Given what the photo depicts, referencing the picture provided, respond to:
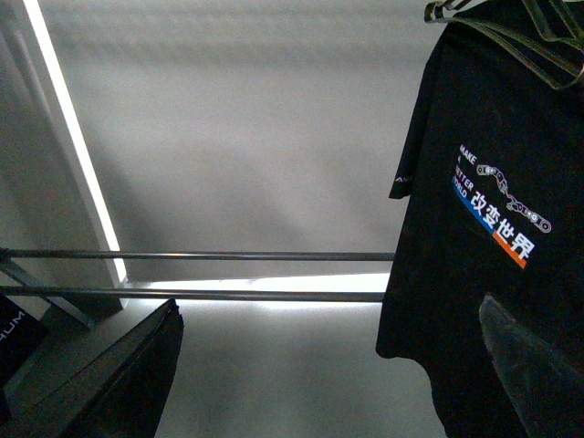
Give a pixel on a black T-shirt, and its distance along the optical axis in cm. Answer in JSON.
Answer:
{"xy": [474, 137], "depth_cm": 54.0}

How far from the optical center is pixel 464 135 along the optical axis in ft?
1.853

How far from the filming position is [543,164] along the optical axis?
0.417 meters

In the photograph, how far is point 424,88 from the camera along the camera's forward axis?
24.14 inches

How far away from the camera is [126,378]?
73 mm

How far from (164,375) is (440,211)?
25.95 inches

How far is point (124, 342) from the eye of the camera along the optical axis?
8.0 centimetres

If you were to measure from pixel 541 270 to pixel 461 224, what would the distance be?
184mm

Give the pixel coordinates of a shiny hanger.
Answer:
[511,41]

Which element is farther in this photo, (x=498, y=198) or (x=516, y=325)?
(x=498, y=198)

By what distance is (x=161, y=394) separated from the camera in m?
0.088

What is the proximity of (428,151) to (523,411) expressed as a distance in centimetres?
61.1

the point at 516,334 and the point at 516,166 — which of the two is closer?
the point at 516,334

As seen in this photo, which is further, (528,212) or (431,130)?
(431,130)

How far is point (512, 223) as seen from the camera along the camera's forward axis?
1.597ft

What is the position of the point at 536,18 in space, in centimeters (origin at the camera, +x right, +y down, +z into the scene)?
(22.8, -19.2, 33.7)

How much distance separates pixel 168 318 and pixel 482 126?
21.69 inches

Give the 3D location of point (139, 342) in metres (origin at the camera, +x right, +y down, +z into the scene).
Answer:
(-0.034, 0.026, 0.080)

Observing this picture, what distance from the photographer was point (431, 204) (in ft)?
2.219
